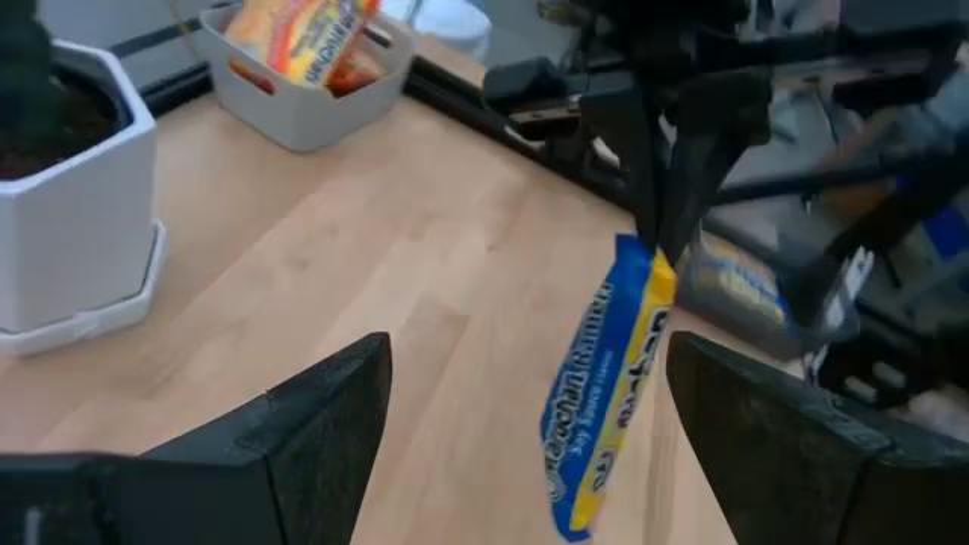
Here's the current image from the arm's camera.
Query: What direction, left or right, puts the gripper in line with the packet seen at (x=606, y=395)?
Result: right
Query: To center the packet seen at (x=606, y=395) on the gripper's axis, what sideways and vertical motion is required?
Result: right 3.9 centimeters, down 6.1 centimeters
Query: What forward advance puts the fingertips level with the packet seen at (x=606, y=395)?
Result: roughly 7.9 centimeters
